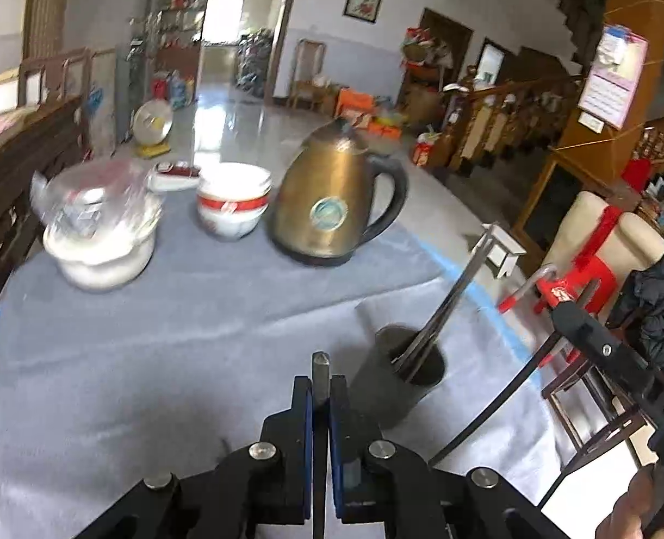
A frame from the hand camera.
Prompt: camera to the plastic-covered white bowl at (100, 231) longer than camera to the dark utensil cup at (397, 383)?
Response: yes

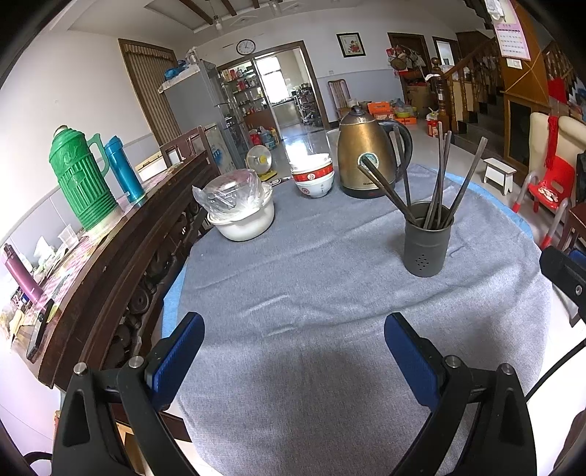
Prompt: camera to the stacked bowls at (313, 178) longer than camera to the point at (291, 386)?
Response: yes

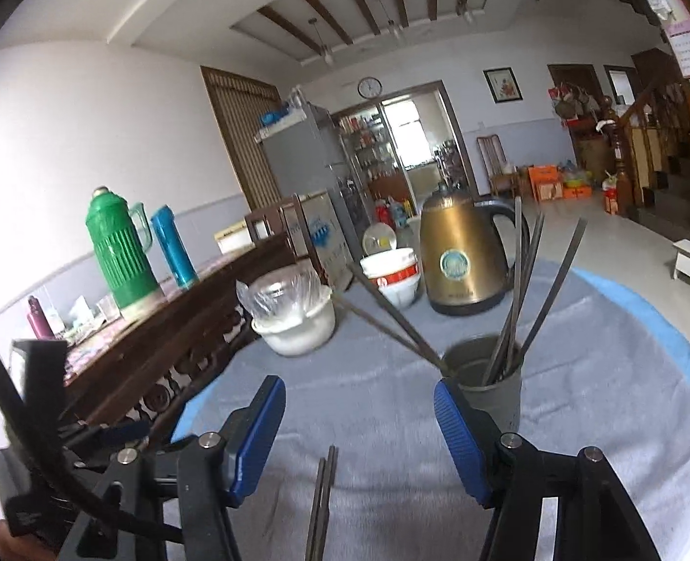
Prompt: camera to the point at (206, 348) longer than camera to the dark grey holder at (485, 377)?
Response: yes

